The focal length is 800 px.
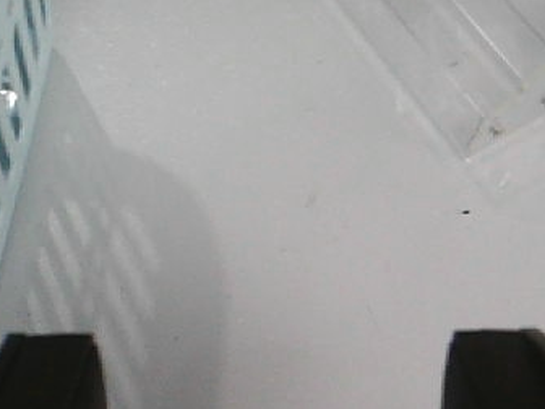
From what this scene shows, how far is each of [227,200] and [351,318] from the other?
0.251 ft

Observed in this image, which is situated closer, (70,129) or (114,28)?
(70,129)

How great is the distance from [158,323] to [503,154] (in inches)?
7.07

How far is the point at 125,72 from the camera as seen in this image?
388mm

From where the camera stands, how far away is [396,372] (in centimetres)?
33.7

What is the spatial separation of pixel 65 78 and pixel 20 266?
9.7cm

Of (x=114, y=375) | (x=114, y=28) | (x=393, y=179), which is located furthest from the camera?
(x=114, y=28)

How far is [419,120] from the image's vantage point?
1.270 feet

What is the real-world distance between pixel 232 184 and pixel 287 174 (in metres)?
0.026

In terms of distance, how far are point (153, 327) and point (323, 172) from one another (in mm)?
105

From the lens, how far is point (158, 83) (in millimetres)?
387

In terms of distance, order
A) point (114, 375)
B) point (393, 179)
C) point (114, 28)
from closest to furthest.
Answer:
1. point (114, 375)
2. point (393, 179)
3. point (114, 28)

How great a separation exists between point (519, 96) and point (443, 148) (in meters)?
0.050

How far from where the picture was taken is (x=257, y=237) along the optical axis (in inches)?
14.08

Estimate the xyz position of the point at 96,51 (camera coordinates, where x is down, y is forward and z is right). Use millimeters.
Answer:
(-76, 393, -87)

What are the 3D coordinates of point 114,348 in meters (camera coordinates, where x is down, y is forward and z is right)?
(0.060, 0.334, -0.066)

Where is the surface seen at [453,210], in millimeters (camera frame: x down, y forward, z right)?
(2, 369, 83)

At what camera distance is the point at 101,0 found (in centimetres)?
40.5

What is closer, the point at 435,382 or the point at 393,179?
the point at 435,382

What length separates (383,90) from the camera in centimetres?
39.3

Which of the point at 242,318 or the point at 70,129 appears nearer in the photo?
the point at 242,318

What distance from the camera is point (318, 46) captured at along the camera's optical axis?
402 millimetres

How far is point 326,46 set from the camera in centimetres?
40.2
